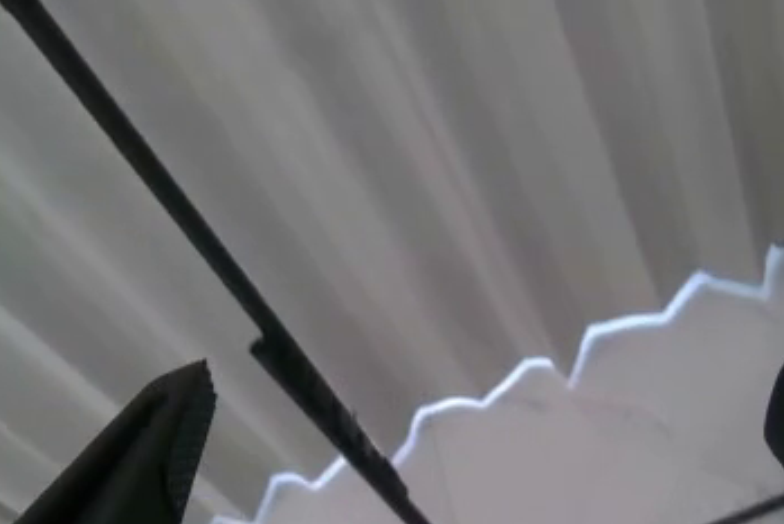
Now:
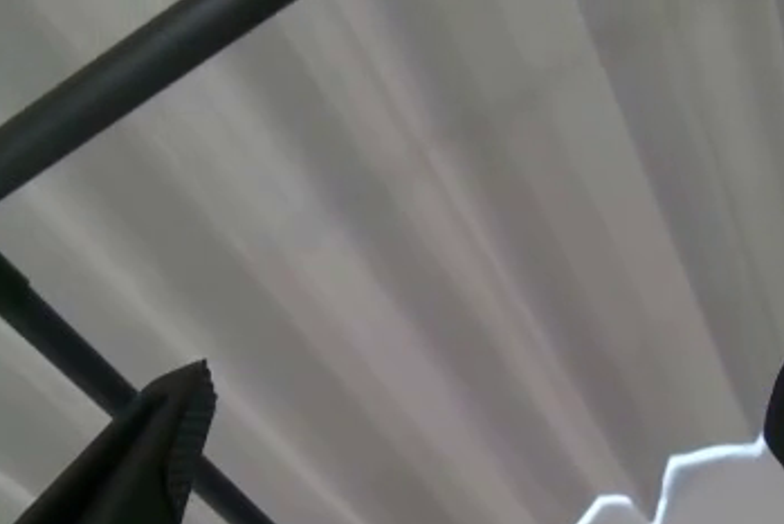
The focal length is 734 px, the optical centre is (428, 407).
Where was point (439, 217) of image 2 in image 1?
[383, 75]
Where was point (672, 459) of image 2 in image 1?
[590, 329]
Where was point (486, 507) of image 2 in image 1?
[426, 369]
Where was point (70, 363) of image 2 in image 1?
[74, 73]
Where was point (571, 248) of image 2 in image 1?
[501, 115]
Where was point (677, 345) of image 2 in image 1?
[595, 215]
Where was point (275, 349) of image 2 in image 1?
[234, 193]
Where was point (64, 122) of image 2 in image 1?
out of view
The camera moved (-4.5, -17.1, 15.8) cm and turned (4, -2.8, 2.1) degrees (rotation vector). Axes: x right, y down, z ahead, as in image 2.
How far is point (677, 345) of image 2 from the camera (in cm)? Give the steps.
In image 1: (595, 215)
Lens distortion: small
Without the rotation = (595, 215) rotated by (-4, 2.8, -2.1) degrees = (624, 260)
Shift in y = 260 - 345 = -85 px
Pixels from centre = 260 - 407 = -147 px
Depth = (focal length × move down - pixels from centre × move ahead) / shift = (734 × (-17.1) - (-147) × 15.8) / (-85) = (-12551.4 - (-2322.6)) / (-85) = -10228.8 / (-85) = 120.3 cm
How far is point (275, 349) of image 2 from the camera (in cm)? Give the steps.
In image 1: (234, 193)
Lens distortion: small
Without the rotation = (234, 193) rotated by (-4, 2.8, -2.1) degrees = (268, 256)
Shift in y = 256 - 349 = -93 px
Pixels from centre = 256 - 407 = -151 px
Depth = (focal length × move down - pixels from centre × move ahead) / shift = (734 × (-17.1) - (-151) × 15.8) / (-93) = (-12551.4 - (-2385.8)) / (-93) = -10165.6 / (-93) = 109.3 cm
